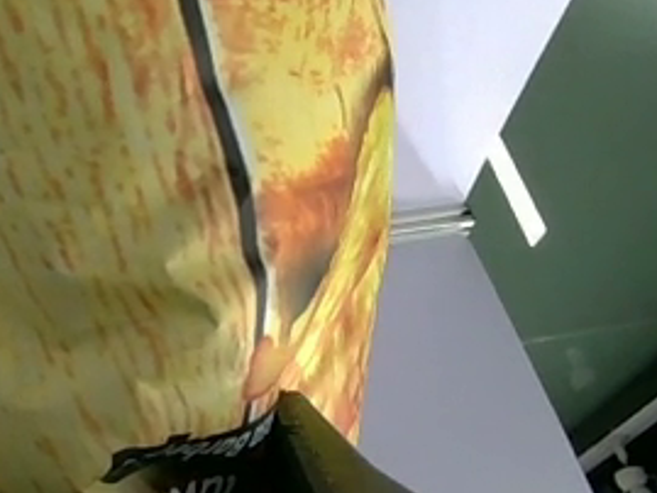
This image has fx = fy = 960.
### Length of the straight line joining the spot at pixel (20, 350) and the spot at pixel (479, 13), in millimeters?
893 mm

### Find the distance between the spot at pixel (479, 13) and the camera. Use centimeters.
93.7 cm

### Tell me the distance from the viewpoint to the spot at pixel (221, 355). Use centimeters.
9.4 cm

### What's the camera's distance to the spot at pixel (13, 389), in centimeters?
9.1 cm

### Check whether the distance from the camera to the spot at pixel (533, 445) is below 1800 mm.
yep

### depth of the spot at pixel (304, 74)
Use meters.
0.099 m

